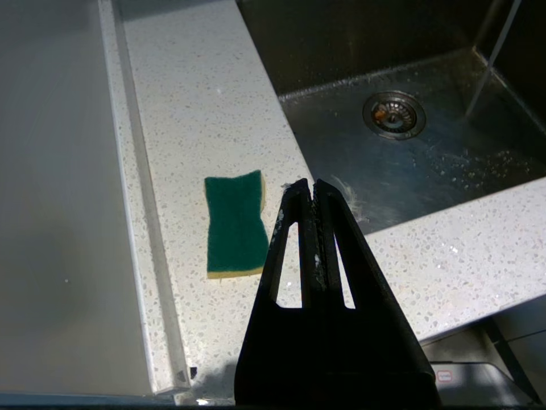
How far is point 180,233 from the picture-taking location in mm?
347

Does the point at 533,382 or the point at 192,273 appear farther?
the point at 533,382

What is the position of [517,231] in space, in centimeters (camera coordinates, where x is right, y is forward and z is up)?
(23.1, 34.1, -2.5)

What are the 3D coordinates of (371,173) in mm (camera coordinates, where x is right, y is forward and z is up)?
(170, 638, 54)

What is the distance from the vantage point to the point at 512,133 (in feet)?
2.233

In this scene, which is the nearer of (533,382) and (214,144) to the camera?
(214,144)

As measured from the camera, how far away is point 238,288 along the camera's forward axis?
32.0cm

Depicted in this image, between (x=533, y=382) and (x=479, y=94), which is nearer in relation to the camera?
(x=479, y=94)

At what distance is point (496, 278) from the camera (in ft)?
1.042

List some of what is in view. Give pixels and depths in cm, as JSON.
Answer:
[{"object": "sponge", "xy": [235, 222], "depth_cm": 34.0}]

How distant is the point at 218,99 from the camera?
423 millimetres

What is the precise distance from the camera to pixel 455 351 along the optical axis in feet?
3.294

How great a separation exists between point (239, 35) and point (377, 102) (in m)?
0.349

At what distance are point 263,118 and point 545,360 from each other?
38.11 inches

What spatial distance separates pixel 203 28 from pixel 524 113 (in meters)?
0.618

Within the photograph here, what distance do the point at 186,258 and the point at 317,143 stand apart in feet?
1.329

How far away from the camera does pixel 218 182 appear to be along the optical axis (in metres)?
0.368

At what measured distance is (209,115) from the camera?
0.413 metres
